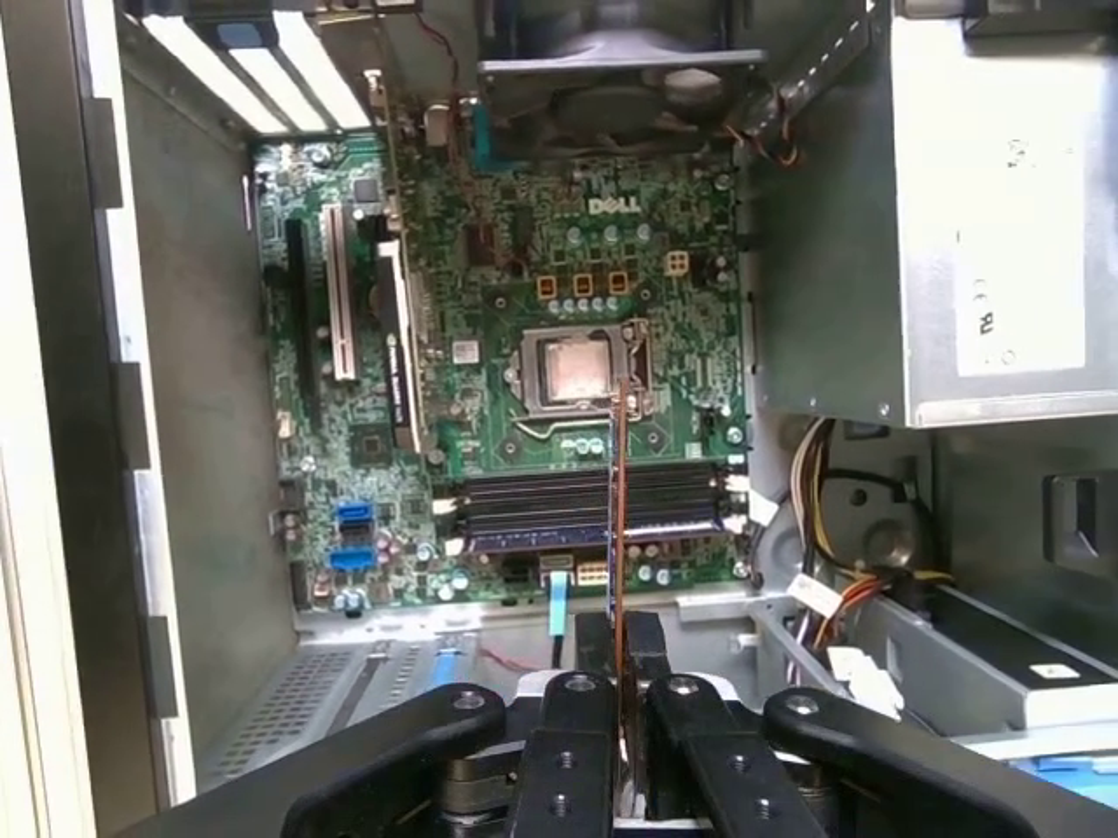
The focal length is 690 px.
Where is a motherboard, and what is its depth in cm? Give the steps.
Pixel: (463, 301)
Edge pixels: (272, 371), (741, 346)
Apparent size = √((741 − 272)² + (371 − 346)²) = 470 px
Actual size ≈ 24.4 cm
Depth = focal length × actual size ÷ apparent size = 690 × 24.4 ÷ 470 = 35.8 cm
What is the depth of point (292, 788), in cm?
8.4
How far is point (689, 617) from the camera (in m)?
0.378
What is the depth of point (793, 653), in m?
0.307
